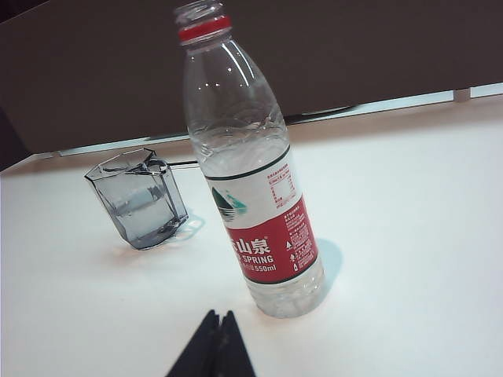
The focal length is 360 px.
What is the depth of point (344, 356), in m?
0.238
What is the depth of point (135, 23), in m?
0.688
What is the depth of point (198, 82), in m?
0.212
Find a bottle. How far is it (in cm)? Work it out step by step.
Location: (250, 168)
Edges: (203, 173), (289, 144)
Apparent size = sqrt((289 - 203)^2 + (173 - 144)^2) = 91 px
True size ≈ 6.1 cm
Distance from the camera = focal length * true size / apparent size = 360 * 6.1 / 91 = 24.1 cm
